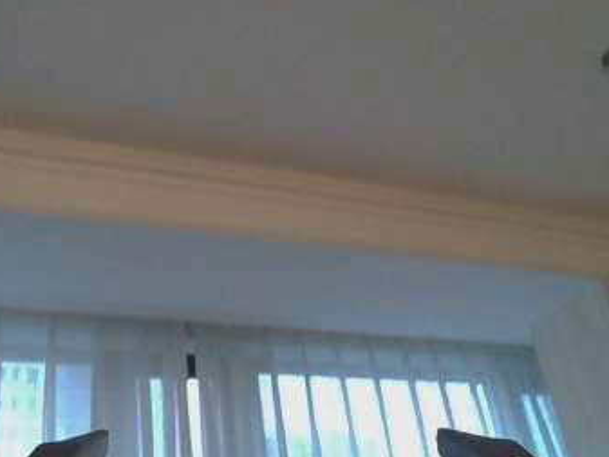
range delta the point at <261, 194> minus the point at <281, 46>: 0.41 m.
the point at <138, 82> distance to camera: 1.86 m.
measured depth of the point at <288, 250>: 2.25 m.
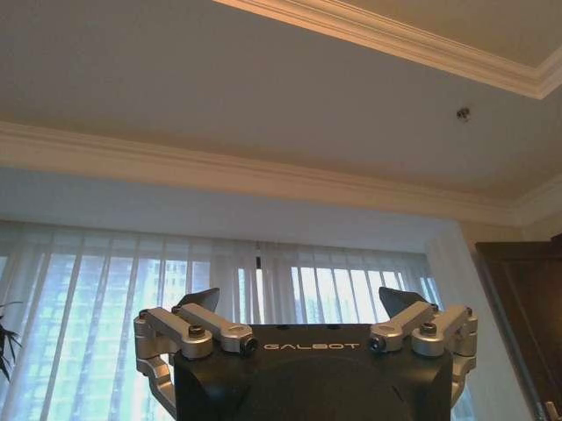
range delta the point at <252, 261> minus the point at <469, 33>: 1.22 m.
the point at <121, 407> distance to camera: 2.08 m.
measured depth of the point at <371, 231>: 2.69 m.
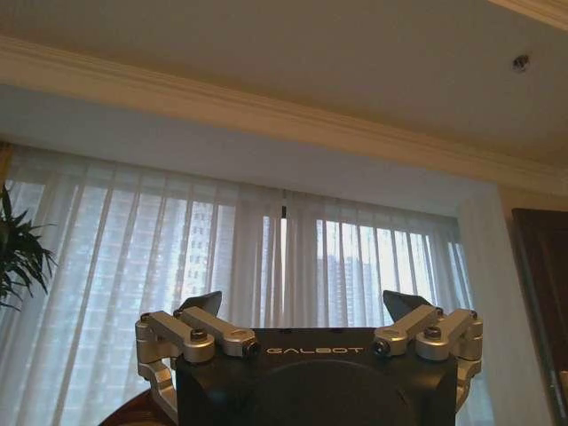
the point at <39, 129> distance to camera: 2.05 m.
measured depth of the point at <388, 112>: 2.15 m.
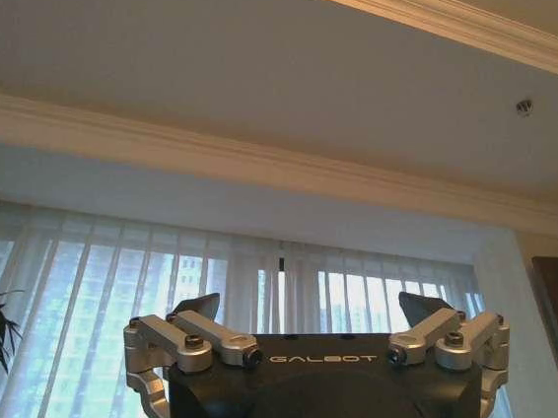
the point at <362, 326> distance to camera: 2.84 m.
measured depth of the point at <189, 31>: 1.52 m.
